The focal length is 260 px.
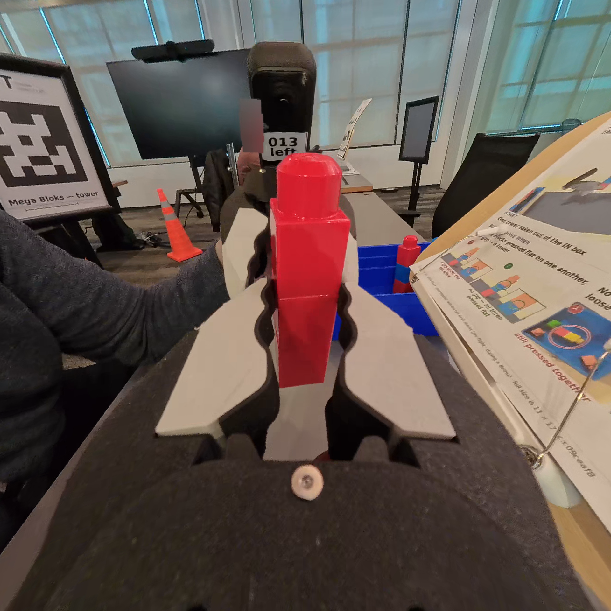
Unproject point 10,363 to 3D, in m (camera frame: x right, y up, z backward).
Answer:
(-0.327, -0.064, -0.284)

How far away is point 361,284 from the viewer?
62.3 cm

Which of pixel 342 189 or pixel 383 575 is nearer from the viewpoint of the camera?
pixel 383 575

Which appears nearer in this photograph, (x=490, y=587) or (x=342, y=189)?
(x=490, y=587)

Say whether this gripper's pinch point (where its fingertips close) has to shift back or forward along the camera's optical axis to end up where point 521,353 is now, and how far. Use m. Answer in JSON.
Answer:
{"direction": "forward", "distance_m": 0.026}

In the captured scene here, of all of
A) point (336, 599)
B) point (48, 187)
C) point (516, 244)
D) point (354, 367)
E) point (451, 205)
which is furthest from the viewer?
point (451, 205)

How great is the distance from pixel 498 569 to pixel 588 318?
0.189 meters

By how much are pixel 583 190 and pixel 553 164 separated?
62 mm

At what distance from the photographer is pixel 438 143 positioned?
441.1cm

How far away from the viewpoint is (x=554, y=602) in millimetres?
37

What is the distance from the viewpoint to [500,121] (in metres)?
4.108

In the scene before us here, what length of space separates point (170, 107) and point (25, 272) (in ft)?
12.787

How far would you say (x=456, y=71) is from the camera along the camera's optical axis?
12.683 feet

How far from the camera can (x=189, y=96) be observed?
3.045m

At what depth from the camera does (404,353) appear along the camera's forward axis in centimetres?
8.4

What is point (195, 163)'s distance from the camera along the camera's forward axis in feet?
11.350

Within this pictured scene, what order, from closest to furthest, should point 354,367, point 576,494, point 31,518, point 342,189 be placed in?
1. point 354,367
2. point 576,494
3. point 31,518
4. point 342,189

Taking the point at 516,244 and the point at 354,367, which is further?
the point at 516,244

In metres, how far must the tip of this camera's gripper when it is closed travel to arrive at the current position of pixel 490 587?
0.120

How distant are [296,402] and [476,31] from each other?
556.6 cm

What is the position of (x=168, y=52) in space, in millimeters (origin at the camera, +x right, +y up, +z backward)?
(-1484, 2732, -2770)

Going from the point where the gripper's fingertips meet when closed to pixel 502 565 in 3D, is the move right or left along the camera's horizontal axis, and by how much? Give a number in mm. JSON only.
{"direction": "right", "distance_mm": 30}

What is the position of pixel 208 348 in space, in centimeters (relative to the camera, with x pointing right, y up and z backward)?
(-3.2, -1.4, -8.4)

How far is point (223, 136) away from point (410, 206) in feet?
8.772

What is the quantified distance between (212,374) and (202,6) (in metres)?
5.574

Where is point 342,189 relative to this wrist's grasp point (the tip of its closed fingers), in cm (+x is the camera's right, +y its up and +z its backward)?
(25.5, 79.5, -164.3)

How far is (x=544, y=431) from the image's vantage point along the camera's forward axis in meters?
0.134
